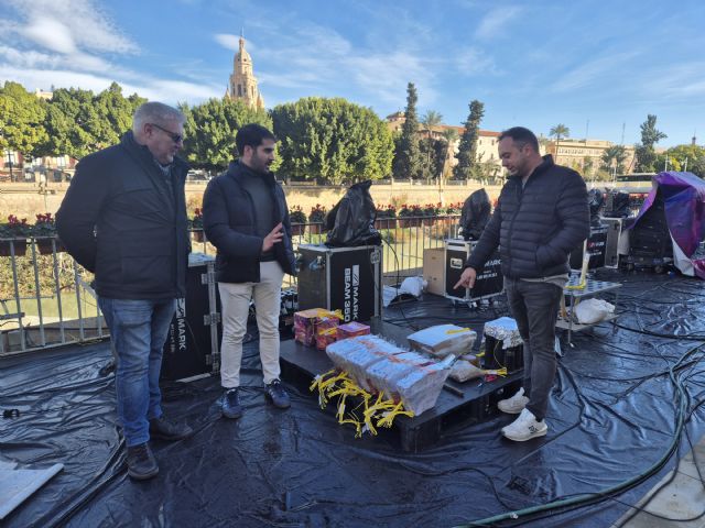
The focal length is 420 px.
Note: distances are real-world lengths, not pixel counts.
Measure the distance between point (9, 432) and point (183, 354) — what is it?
43.9 inches

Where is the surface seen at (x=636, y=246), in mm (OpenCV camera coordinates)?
(5558, -335, 8273)

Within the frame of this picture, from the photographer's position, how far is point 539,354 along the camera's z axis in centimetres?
246

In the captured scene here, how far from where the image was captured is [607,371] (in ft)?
12.1

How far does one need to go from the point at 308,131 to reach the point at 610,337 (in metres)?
32.0

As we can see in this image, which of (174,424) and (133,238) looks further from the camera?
(174,424)

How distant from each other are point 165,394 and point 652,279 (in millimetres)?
8088

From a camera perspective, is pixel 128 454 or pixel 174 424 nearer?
pixel 128 454

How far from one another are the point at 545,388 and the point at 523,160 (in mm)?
1340

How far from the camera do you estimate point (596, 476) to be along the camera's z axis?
2.24 meters

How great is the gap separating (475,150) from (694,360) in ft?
176

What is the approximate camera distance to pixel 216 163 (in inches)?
1313

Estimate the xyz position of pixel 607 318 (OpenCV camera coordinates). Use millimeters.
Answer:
(2725, 583, 4512)

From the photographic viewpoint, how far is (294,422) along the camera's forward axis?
107 inches

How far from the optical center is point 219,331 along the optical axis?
11.4 ft

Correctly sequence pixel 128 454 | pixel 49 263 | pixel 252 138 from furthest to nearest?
pixel 49 263 > pixel 252 138 > pixel 128 454

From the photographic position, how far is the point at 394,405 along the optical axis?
2.50 meters

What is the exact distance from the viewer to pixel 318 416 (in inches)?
111

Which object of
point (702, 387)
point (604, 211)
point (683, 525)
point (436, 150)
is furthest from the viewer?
point (436, 150)

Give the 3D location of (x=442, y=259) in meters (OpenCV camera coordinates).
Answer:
(1.28, -0.07, 6.02)

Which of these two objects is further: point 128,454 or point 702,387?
point 702,387

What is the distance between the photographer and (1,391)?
3176 millimetres

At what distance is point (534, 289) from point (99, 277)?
7.51 feet
